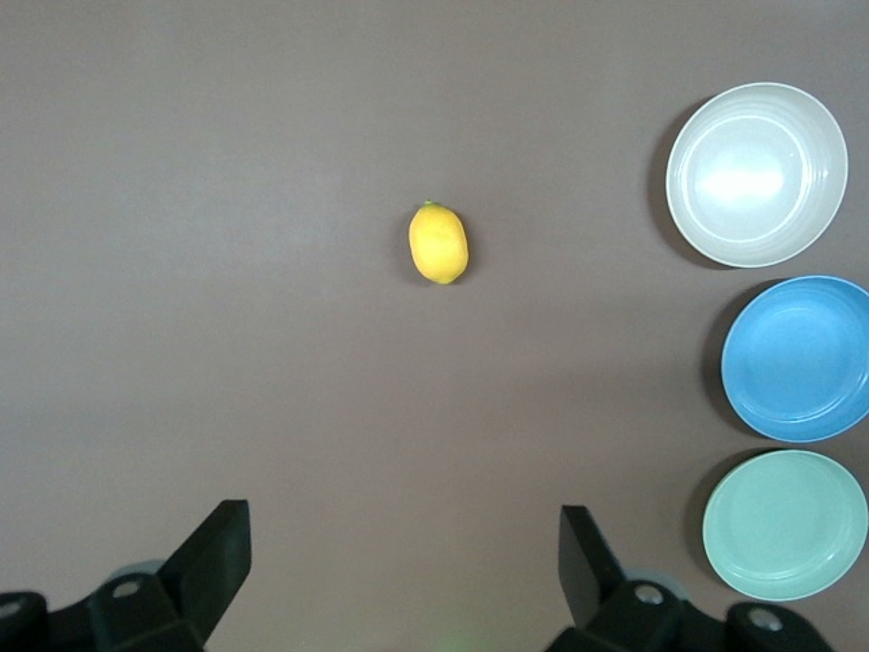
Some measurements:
Is the lemon more than 0.1 m wide from edge to edge? (yes/no)
Answer: No
Moving the lemon toward the plate at (785,522): is that a move to the left or to the right in this view?
Answer: Right
When the plate at (785,522) is moved to the lemon, is the motion up or down in the image?
Answer: Up
